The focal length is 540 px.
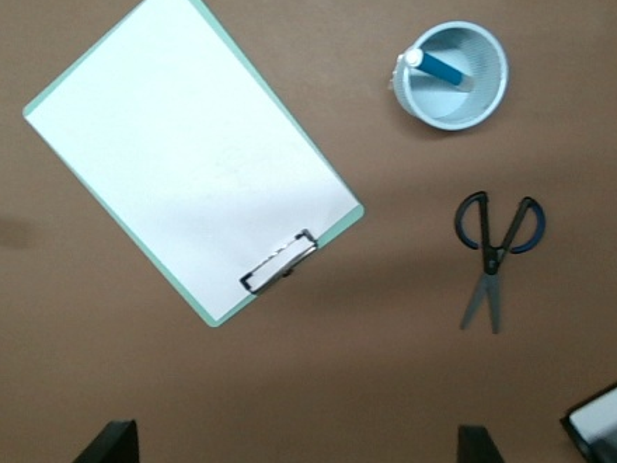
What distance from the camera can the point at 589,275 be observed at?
0.591 meters

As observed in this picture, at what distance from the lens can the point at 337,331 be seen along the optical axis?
24.48 inches

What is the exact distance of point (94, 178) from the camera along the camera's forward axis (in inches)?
23.53

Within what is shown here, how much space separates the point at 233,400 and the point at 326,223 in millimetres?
242

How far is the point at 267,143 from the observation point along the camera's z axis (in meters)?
0.579

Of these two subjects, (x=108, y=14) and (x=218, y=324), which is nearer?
(x=108, y=14)

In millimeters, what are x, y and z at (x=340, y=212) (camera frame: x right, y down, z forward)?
(35, -20, 590)

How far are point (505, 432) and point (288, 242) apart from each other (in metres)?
0.351

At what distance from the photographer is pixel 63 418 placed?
664mm

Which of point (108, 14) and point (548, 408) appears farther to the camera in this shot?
point (548, 408)

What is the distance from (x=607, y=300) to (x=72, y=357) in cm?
62.3

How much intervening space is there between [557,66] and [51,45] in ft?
1.711

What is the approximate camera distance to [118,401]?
65.5cm

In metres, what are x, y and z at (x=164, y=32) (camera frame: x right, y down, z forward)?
(-0.145, -0.202, 0.561)

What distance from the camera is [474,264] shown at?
59.6 centimetres

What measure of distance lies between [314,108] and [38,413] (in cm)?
48.9

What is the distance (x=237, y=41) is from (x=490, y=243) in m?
0.343

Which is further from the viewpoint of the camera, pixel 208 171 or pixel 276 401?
pixel 276 401

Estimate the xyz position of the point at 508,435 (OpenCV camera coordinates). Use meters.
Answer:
(0.242, 0.248, 0.638)

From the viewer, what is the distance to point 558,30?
21.22 inches

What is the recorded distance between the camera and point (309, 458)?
65.9cm
